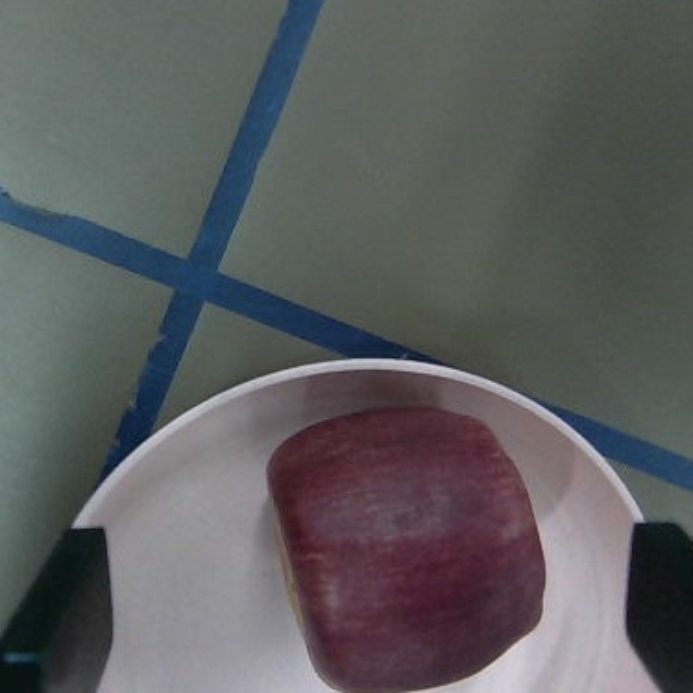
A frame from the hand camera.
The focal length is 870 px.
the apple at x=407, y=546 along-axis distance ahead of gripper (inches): 1.8
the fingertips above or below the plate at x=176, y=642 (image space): above
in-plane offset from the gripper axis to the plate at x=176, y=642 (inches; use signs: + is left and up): 2.2, -3.2
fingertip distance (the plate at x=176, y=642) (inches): 5.6
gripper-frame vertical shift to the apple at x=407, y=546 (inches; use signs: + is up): -0.8
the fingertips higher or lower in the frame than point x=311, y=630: higher
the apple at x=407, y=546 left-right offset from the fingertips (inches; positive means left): -0.5
